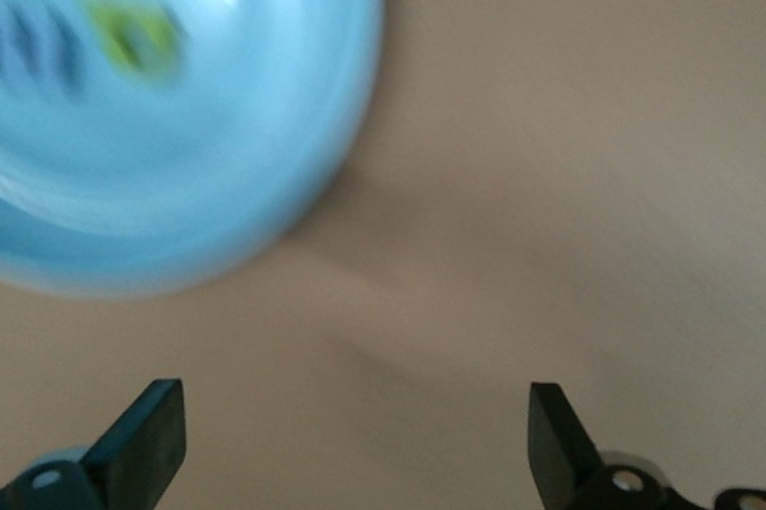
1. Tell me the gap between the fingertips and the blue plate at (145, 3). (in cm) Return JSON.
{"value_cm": 15.3}
